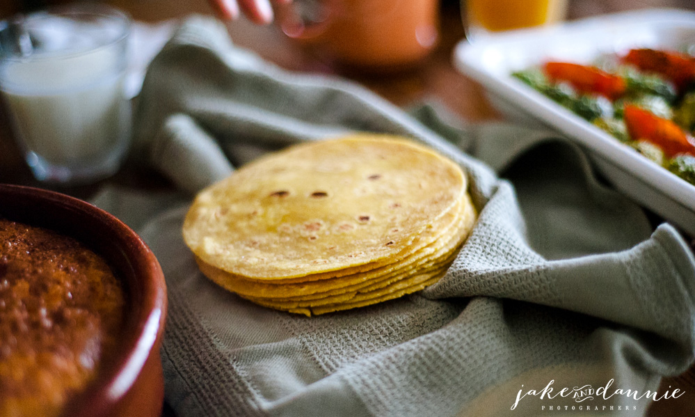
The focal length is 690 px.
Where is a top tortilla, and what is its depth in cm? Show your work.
Location: (323, 207)
Opposite edges: (185, 237), (462, 176)
Size in pixels = sqrt((462 - 185)^2 + (237 - 176)^2) = 284 px
Physical size: about 15.3 cm
Distance = focal length * physical size / size in pixels = 690 * 15.3 / 284 = 37.2 cm
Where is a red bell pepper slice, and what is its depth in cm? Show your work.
Location: (586, 79)
Opposite edges: (543, 66), (625, 90)
Size in pixels = sqrt((625 - 543)^2 + (90 - 66)^2) = 85 px
Physical size: about 6.1 cm
Distance = focal length * physical size / size in pixels = 690 * 6.1 / 85 = 49.5 cm
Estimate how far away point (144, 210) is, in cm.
44.1
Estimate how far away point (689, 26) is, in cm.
55.6
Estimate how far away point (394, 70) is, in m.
0.626
